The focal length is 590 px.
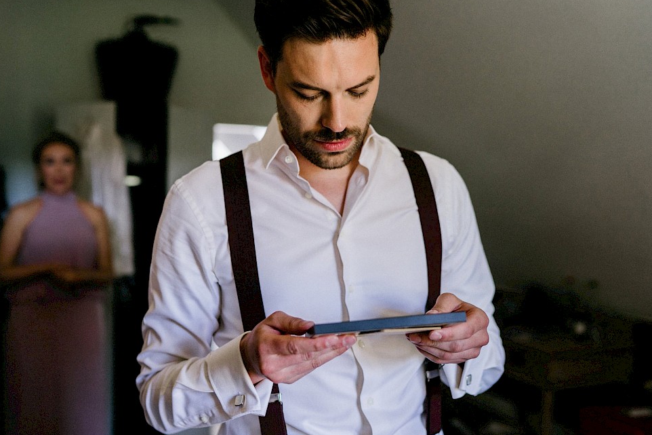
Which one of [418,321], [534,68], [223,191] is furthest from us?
[534,68]

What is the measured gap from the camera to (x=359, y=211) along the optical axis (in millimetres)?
1296

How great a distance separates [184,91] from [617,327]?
4.77 feet

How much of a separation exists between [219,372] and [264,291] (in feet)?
0.70

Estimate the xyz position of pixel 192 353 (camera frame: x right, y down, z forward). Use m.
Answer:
(-0.28, 0.29, 1.25)

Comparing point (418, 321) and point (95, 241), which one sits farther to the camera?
point (95, 241)

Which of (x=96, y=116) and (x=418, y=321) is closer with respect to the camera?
(x=418, y=321)

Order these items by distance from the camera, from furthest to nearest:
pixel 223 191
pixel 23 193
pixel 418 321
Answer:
pixel 23 193
pixel 223 191
pixel 418 321

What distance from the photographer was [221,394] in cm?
111

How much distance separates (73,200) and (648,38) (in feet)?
5.37

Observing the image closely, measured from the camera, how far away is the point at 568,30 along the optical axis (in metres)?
1.43

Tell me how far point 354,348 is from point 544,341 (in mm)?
677

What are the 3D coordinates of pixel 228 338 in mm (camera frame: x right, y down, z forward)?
(-211, 261, 1276)

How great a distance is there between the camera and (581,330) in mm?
1561

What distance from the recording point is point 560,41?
57.0 inches

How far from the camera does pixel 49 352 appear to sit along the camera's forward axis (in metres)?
1.87

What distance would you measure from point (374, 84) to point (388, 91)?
609 mm

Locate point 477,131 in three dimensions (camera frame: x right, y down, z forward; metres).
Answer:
(0.44, -0.25, 1.72)

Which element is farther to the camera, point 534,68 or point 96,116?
point 96,116

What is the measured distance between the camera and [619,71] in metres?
1.36

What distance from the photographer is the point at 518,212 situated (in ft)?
5.59

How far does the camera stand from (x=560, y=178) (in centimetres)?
155

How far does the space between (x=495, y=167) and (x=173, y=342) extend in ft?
3.40
